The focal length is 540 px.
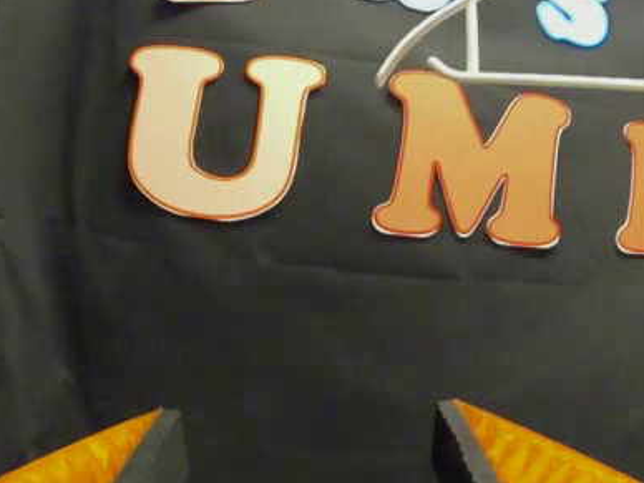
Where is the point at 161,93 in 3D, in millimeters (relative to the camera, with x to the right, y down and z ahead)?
(-257, -264, 790)

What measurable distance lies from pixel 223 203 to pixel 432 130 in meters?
0.362

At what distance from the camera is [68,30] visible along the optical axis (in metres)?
0.779

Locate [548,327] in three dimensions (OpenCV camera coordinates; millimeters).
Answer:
(388, 179, 851)

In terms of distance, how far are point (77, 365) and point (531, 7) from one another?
112.4 centimetres

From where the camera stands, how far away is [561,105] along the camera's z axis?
0.865m

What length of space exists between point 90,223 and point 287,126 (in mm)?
364

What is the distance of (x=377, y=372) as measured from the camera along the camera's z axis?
0.821 metres

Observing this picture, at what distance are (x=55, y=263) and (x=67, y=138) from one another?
23.9cm

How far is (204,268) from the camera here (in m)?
0.801

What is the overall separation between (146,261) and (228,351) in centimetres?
20.2

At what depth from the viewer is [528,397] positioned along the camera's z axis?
0.845m

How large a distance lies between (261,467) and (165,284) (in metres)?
0.379

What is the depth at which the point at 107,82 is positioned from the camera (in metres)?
0.786

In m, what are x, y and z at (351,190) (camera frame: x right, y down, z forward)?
(0.045, -0.090, 0.817)

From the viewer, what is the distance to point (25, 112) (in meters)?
0.763

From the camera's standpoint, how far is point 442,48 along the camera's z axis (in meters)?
0.846

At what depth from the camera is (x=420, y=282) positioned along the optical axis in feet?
2.716
